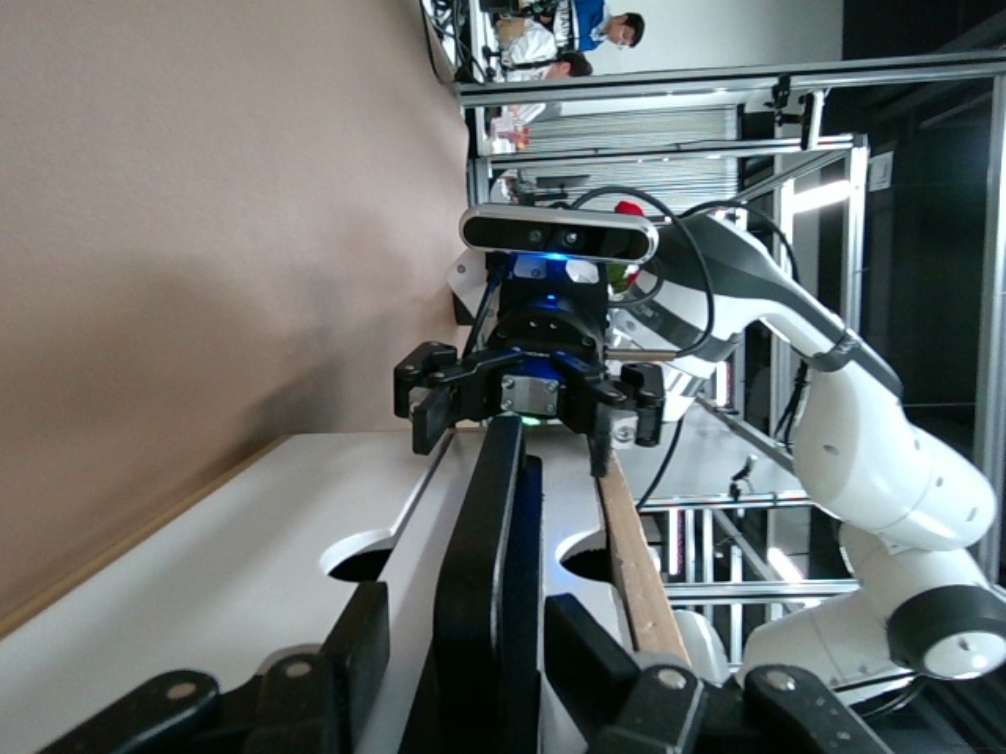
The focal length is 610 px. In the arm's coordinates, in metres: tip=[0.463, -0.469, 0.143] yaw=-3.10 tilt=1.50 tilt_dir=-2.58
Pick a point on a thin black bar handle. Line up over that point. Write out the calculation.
Thin black bar handle: pixel (486, 519)
Going straight down, the gripper lands at: (469, 614)
Error right in the image ≈ -0.017 m (measured parallel to the ground, though from here the point appears right of the landing spot)
Error up in the image ≈ 0.022 m
Image right, in the arm's axes = (cos(yaw), sin(yaw)) = (cos(-3.10), sin(-3.10)) = (-0.999, -0.042)
Image up, in the arm's axes = (-sin(yaw), cos(yaw)) = (0.042, -0.999)
Move = error right · image right + error up · image up = -0.017 · (-0.999, -0.042) + 0.022 · (0.042, -0.999) = (0.018, -0.021) m
Goal = tip + move = (0.463, -0.469) + (0.018, -0.021) = (0.481, -0.490) m
Length of the move = √(0.018² + (-0.021)²) = 0.028 m
Lined up to begin with (within 0.02 m)? 0.028 ≥ 0.02, so no
